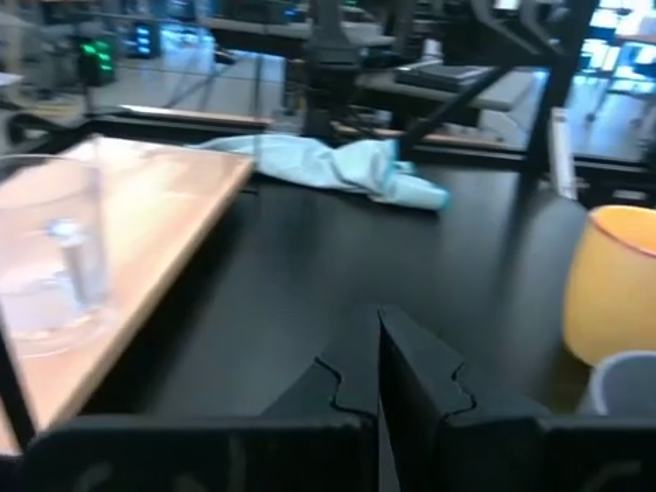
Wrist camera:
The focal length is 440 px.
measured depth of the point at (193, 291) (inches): 14.2
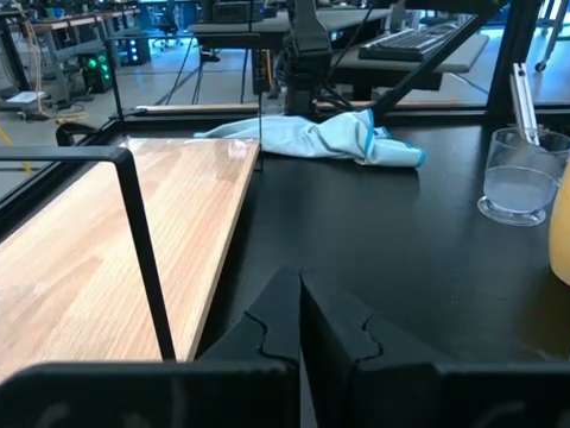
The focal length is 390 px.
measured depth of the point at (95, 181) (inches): 17.2
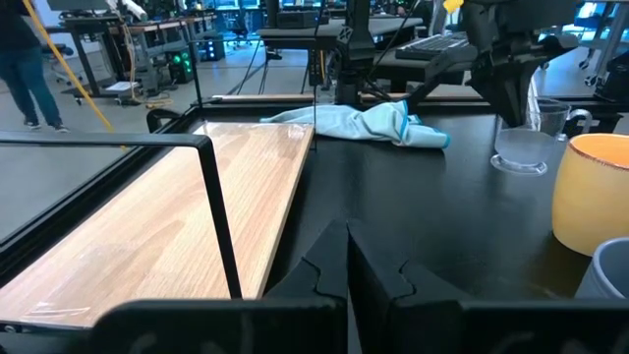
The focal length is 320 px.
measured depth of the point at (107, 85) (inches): 148.8
